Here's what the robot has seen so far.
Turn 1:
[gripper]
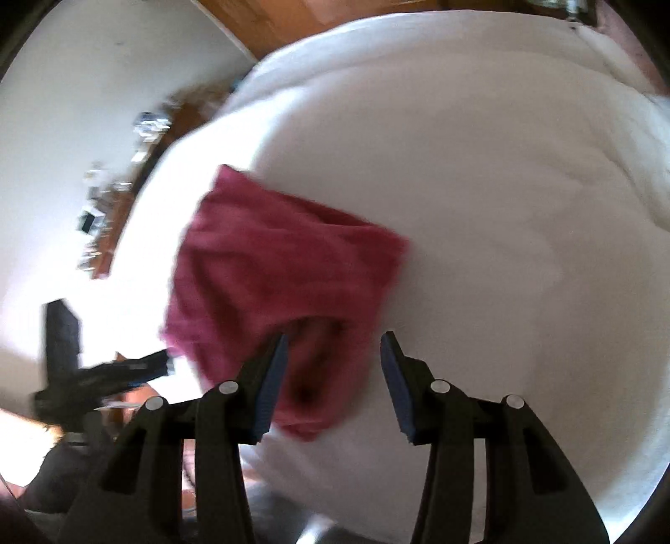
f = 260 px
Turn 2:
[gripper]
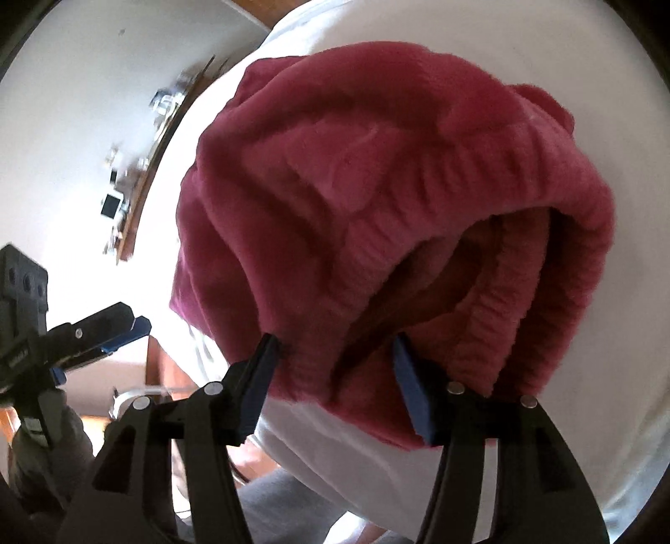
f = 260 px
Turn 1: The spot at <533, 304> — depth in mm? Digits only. 189
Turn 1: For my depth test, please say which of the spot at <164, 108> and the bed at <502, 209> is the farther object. spot at <164, 108>
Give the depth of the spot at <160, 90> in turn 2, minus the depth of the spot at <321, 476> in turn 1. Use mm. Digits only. 1425
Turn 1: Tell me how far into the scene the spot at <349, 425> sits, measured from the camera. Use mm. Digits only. 232
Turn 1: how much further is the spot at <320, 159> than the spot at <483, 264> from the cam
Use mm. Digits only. 142
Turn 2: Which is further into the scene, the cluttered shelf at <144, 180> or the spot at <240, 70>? cluttered shelf at <144, 180>
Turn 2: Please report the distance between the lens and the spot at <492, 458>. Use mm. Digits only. 126
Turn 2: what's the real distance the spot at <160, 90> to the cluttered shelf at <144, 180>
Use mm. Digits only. 1074
